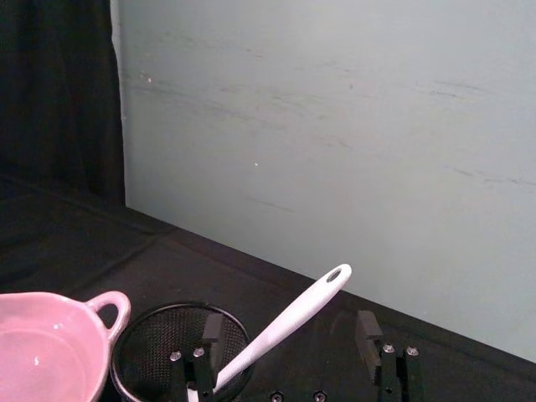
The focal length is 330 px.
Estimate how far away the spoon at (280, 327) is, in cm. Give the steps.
True span ≈ 1.3 cm
Opposite edges: (274, 320), (288, 336)
Apparent span = √((288 − 274)² + (336 − 320)²) = 21 px
Depth = focal length × true span ÷ apparent span = 330 × 1.3 ÷ 21 = 20.4 cm
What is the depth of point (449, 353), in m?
0.38
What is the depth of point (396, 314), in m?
0.43
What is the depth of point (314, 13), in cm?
63.9
